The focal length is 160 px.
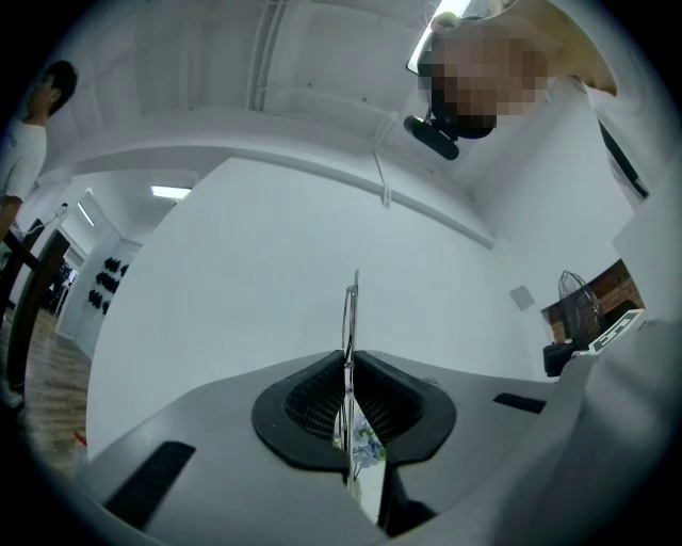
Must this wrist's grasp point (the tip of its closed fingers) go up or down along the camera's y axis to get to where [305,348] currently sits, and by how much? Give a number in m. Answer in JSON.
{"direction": "down", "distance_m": 0.137}

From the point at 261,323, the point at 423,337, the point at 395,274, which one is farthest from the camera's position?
the point at 395,274

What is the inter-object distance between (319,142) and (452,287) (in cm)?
136.1

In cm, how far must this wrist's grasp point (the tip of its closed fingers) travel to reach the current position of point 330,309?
35.2

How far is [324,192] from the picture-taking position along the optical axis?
762 mm

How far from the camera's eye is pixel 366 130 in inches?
54.60

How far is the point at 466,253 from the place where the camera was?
94.3 centimetres

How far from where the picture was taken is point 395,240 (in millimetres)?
735

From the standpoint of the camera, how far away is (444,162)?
1.448 meters

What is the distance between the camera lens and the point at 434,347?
0.500 meters

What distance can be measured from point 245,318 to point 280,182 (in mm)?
657

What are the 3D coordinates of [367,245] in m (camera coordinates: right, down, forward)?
(0.099, -0.111, 0.649)

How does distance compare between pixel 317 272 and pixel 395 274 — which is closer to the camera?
pixel 317 272

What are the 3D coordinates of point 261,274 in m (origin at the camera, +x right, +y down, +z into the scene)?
(-0.240, 0.005, 0.444)

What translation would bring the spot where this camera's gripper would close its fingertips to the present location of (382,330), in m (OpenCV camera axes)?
(0.112, 0.123, 0.362)

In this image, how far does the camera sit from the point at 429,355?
0.475 meters

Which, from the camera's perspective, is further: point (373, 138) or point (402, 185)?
point (373, 138)

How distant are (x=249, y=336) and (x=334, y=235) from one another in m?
0.453

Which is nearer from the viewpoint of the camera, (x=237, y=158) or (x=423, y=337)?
(x=423, y=337)

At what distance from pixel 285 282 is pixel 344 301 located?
0.187 m

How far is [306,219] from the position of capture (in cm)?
62.2

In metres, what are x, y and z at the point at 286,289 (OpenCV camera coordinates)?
(-0.163, 0.048, 0.444)

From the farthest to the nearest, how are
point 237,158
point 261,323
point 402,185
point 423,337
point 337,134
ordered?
1. point 337,134
2. point 402,185
3. point 237,158
4. point 423,337
5. point 261,323

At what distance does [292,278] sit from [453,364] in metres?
0.651

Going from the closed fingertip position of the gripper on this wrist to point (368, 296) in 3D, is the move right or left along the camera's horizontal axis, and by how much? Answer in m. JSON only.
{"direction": "right", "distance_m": 0.075}

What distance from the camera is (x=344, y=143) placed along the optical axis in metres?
1.190

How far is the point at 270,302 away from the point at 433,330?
564 mm
